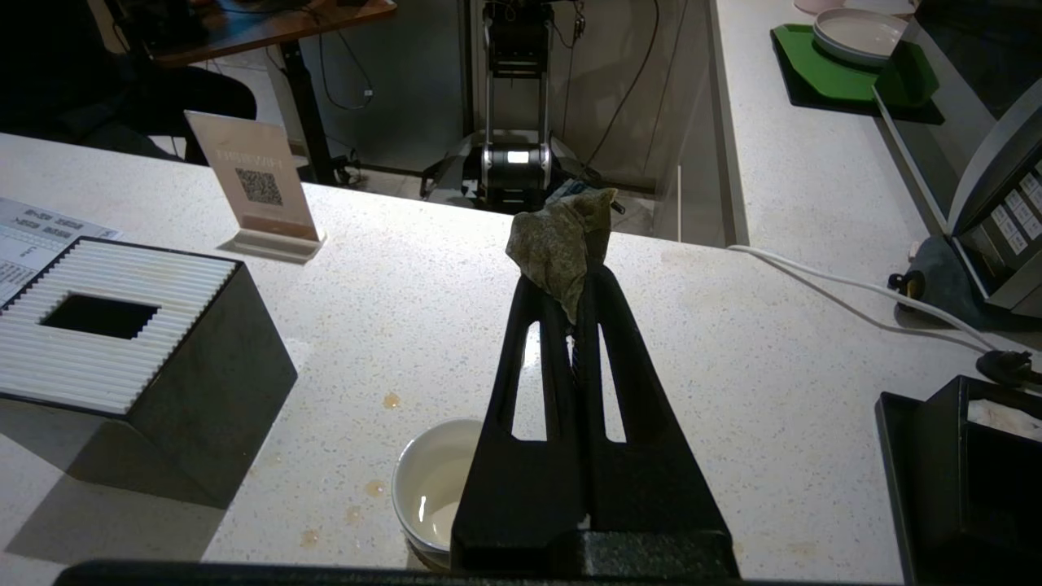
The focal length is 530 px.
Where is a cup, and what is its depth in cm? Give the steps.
Position in the image: (432, 469)
Endpoints: (414, 548), (444, 421)
Apparent size = √((444 − 414)² + (548 − 421)²) = 130 px
True size ≈ 8.2 cm
Depth = focal length × true size / apparent size = 530 × 8.2 / 130 = 33.4 cm
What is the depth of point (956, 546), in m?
0.350
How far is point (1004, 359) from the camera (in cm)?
49.1
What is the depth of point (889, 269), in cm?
58.4
